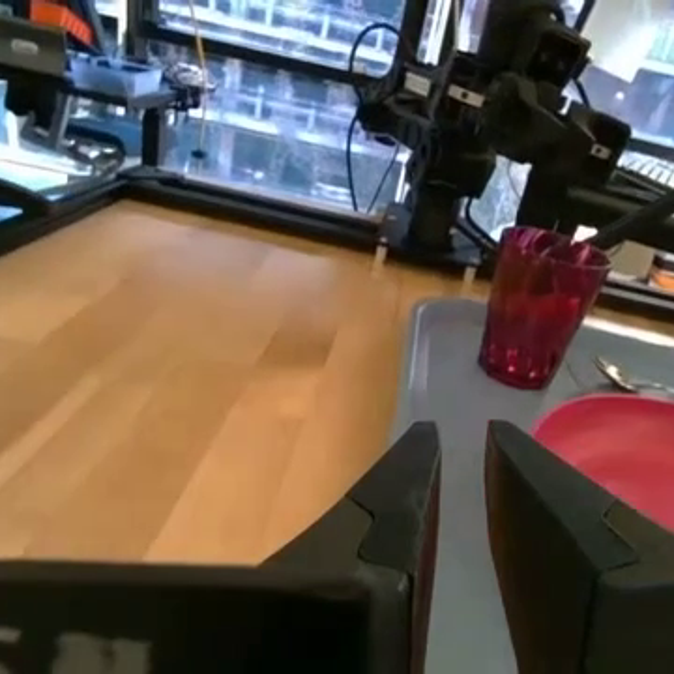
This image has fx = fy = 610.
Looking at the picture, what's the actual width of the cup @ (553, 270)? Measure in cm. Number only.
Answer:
7.3
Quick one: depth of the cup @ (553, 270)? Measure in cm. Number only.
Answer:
44.6
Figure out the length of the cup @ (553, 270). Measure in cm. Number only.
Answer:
13.0
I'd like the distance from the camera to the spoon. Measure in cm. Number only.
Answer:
54.2
